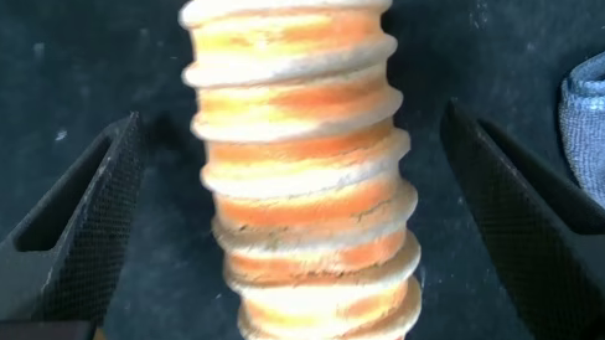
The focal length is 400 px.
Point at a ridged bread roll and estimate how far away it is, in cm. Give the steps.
Location: (300, 135)
Opposite edges: (205, 145), (392, 120)
Span in the image = sqrt((392 - 205)**2 + (145 - 120)**2) = 189 px
Physical span ~ 5.3 cm
Depth = focal length * physical span / span in the image = 400 * 5.3 / 189 = 11.2 cm
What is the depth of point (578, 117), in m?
0.145
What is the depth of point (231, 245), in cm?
11.6
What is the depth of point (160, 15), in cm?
12.7
